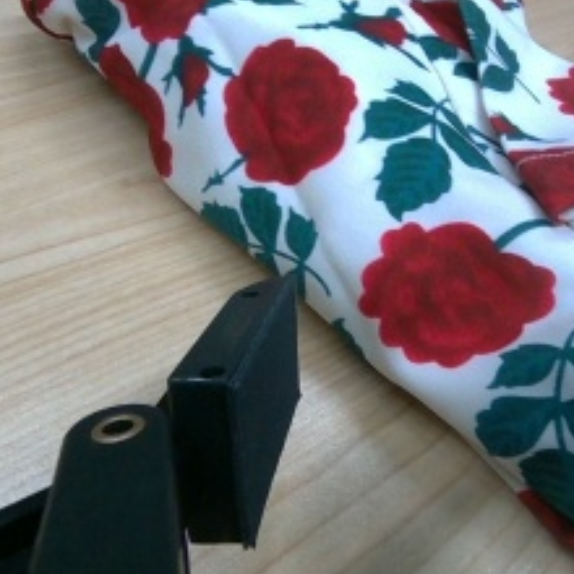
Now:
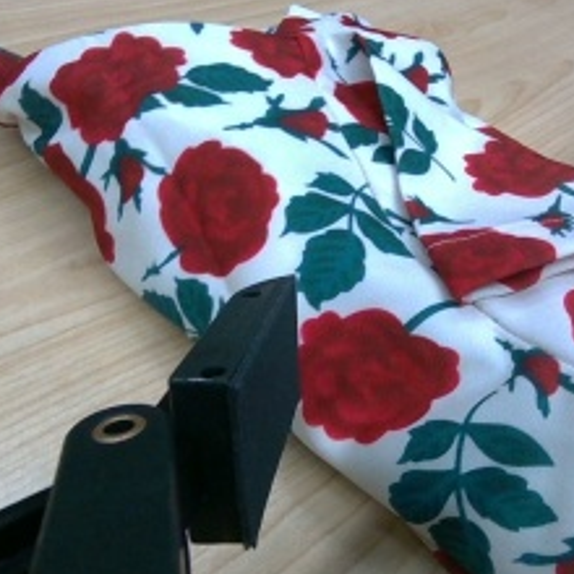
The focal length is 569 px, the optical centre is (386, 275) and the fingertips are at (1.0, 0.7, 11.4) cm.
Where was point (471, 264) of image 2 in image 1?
[570, 179]
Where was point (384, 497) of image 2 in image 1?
[469, 427]
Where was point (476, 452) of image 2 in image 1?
out of view
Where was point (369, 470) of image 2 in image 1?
[453, 397]
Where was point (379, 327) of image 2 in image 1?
[466, 242]
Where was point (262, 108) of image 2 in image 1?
[336, 11]
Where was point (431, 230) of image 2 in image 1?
[520, 147]
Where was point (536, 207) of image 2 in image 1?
out of view
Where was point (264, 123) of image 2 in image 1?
[340, 26]
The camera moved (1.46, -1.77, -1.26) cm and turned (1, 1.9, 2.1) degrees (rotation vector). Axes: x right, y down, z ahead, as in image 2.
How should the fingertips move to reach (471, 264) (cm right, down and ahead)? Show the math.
Match in image 1: (570, 179)
Lens distortion: small
Corrected for the turn = (570, 179) rotated by (-1, -1.9, -2.1) degrees = (545, 184)
Shift in y = 184 - 264 = -80 px
Pixels from centre = 184 - 275 = -91 px
Depth = (focal length * move down - pixels from centre * move ahead) / shift = (569 * (-1.77) - (-91) * (-1.26)) / (-80) = (-1007.13 - 114.66) / (-80) = -1121.79 / (-80) = 14.0 cm
Right of the camera = (x - centre x) * depth / focal length = (471 - 386) * 14.0 / 569 = 2.1 cm
Down from the camera = (y - centre y) * depth / focal length = (264 - 275) * 14.0 / 569 = -0.3 cm
Offset = (right, down, depth) - fingertips = (2.1, -0.3, 14.0) - (1.0, 0.7, 11.4) = (1.1, -1.0, 2.6) cm
Would closing now pinch that exact spot? no
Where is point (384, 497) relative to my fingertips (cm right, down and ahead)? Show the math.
Match in image 1: (469, 427)
Lens distortion: small
Corrected for the turn = (469, 427) rotated by (-1, -1.9, -2.1) degrees = (456, 434)
Shift in x = 456 - 384 = 72 px
Pixels from centre = 456 - 386 = 70 px
Depth = (focal length * move right - pixels from centre * move ahead) / shift = (569 * 1.46 - 70 * (-1.26)) / 72 = (830.74 - (-88.2)) / 72 = 918.94 / 72 = 12.8 cm
Right of the camera = (x - centre x) * depth / focal length = (384 - 386) * 12.8 / 569 = 0.0 cm
Down from the camera = (y - centre y) * depth / focal length = (497 - 275) * 12.8 / 569 = 5.0 cm
Offset = (right, down, depth) - fingertips = (0.0, 5.0, 12.8) - (1.0, 0.7, 11.4) = (-1.0, 4.3, 1.4) cm
Would closing now pinch that exact spot? no
